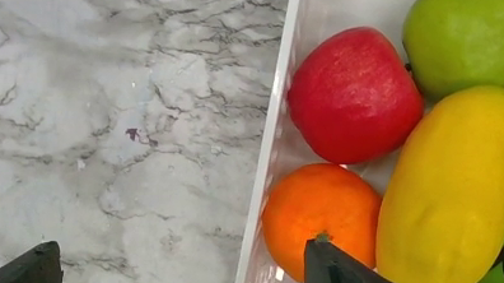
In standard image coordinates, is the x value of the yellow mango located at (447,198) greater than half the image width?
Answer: yes
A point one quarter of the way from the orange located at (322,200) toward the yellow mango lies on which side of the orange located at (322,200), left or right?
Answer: right
